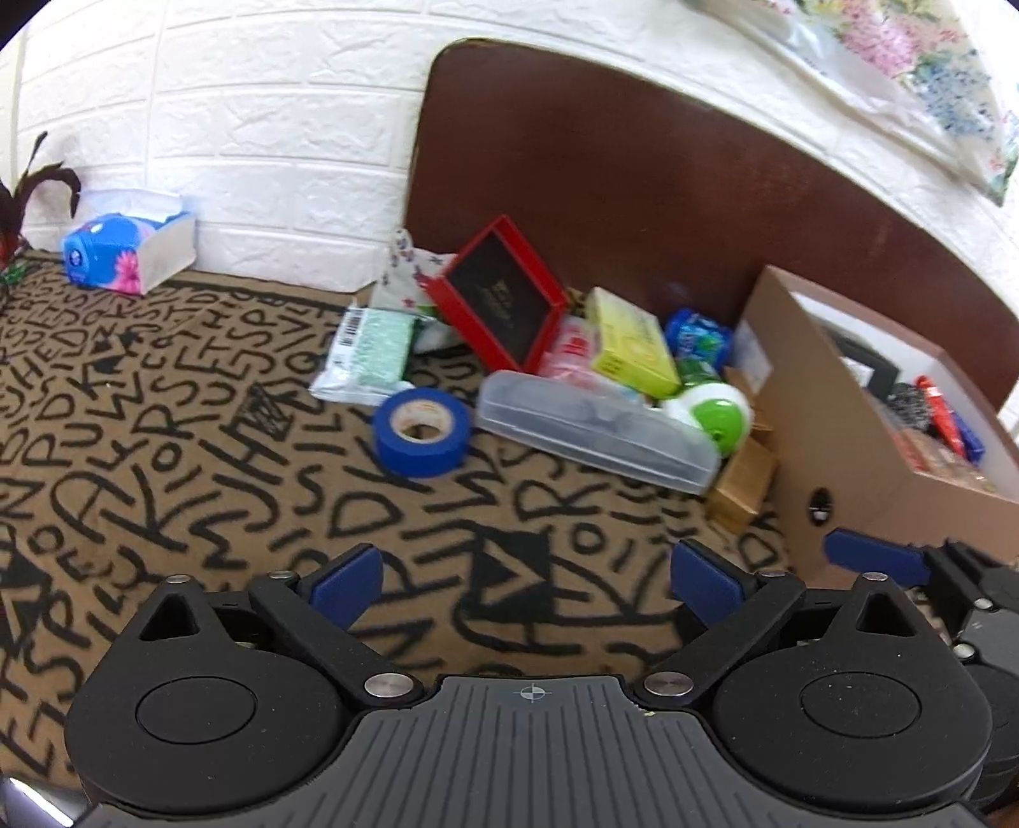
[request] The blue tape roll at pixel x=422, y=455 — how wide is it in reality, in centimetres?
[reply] Probably around 6 cm.
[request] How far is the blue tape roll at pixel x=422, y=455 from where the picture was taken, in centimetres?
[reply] Looks like 26 cm.
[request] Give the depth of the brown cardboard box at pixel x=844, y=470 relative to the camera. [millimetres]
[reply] 254 mm from the camera.
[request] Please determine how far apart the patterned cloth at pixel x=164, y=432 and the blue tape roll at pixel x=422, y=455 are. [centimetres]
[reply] Close to 17 cm.
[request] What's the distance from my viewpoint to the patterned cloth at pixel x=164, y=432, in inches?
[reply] Roughly 9 in.
